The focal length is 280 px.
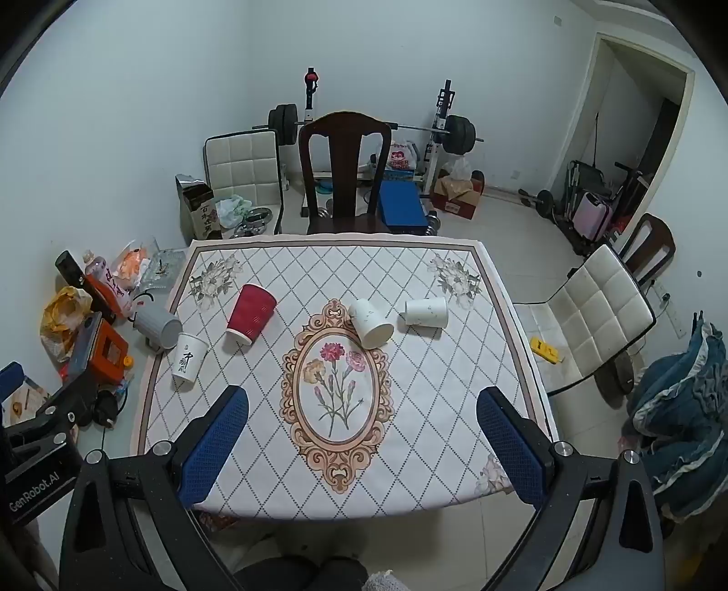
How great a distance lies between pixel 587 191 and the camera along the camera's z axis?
2.002 metres

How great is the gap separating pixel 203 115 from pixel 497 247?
2247mm

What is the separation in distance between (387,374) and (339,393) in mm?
106

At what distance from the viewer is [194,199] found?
3.238 feet

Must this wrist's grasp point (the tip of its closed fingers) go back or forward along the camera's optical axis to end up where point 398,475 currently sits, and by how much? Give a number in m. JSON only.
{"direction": "forward", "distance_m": 0.310}

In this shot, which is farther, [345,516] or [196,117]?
[196,117]

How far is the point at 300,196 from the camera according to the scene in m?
2.237

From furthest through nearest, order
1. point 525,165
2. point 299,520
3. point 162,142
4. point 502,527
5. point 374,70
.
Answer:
point 525,165 > point 374,70 > point 502,527 > point 162,142 > point 299,520

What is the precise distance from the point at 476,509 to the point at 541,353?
0.740m

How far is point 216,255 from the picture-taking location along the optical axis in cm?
73.3

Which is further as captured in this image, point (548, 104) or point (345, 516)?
point (548, 104)

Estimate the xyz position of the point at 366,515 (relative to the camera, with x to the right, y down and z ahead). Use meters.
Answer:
(0.007, 0.361, 0.392)

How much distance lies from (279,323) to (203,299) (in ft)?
0.744

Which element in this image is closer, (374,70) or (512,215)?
(374,70)

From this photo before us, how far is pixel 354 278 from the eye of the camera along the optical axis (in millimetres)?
710

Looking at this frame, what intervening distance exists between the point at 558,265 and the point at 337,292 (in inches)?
89.82

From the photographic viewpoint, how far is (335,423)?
0.493m

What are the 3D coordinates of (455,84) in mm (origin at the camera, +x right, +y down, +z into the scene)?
(772, -1860, 1676)

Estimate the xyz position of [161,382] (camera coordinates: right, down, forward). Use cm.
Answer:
(-45.0, 16.7, 49.6)

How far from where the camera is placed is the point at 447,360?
0.590 meters

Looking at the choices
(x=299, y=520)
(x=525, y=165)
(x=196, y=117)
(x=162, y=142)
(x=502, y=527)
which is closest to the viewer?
(x=299, y=520)

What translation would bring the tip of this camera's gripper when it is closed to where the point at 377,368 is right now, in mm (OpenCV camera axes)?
(31, 87, 439)

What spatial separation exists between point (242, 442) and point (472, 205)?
231.1 cm

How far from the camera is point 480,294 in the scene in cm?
71.5

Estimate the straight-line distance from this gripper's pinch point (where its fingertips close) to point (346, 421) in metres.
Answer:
0.409

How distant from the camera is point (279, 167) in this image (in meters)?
1.304

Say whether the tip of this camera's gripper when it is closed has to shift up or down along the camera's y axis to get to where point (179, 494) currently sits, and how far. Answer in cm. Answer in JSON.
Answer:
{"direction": "down", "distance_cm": 1.7}
